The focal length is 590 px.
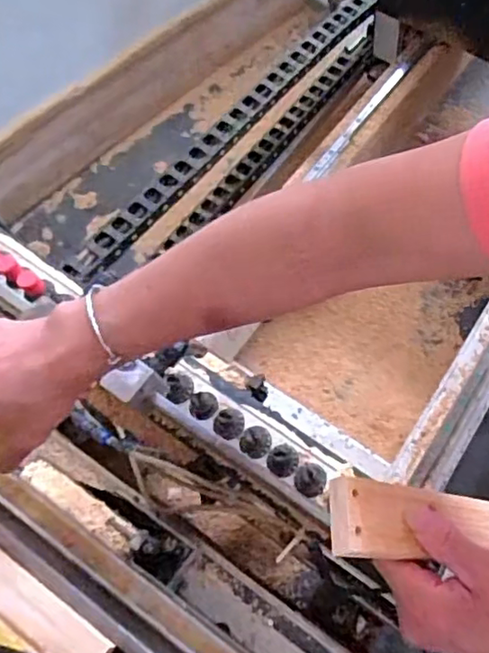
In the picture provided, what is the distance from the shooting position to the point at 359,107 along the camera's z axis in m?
1.379

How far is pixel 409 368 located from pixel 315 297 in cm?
113.3

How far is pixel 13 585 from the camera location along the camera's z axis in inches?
17.87

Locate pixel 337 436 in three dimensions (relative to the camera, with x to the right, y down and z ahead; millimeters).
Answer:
(224, 241, 1328)

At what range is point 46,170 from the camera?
5.467ft

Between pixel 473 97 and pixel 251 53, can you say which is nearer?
pixel 473 97

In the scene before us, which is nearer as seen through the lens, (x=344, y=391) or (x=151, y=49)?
(x=344, y=391)

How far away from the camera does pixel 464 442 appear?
1.071 metres

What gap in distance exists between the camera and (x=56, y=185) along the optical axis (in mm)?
1694

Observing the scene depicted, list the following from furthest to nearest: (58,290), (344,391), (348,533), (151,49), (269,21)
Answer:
1. (269,21)
2. (151,49)
3. (344,391)
4. (58,290)
5. (348,533)

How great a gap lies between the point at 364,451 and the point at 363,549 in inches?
39.02

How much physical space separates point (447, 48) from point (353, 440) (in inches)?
40.71

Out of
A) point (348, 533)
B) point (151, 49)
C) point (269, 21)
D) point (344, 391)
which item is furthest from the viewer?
point (269, 21)

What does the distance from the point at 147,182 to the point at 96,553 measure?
133.1 centimetres

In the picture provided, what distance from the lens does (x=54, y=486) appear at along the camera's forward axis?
669mm

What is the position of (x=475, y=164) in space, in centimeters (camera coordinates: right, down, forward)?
(11.4, -8.0, 26.4)

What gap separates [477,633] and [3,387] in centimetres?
33.1

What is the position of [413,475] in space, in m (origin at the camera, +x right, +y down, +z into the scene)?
(0.318, 0.267, 1.051)

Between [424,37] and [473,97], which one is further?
[473,97]

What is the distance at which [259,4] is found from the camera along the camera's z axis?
172.1 cm

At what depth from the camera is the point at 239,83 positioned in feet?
6.088

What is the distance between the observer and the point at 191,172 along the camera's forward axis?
4.235 feet

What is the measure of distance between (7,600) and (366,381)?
42.92 inches
